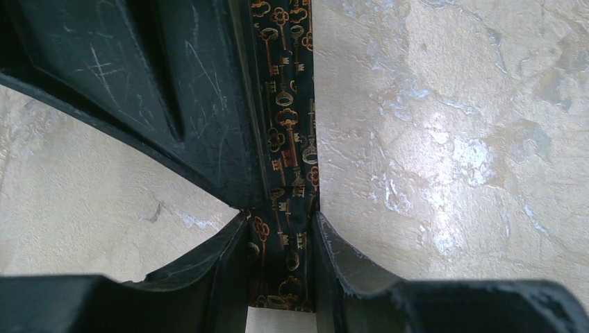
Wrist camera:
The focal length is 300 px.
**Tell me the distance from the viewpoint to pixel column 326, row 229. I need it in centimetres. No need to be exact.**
Around 11 centimetres

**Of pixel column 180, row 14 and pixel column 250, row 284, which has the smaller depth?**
Pixel column 180, row 14

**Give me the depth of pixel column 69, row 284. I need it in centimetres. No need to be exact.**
Around 3 centimetres

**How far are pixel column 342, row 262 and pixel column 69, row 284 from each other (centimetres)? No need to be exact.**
Around 6 centimetres

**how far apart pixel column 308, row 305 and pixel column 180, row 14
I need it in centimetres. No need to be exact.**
Around 13 centimetres

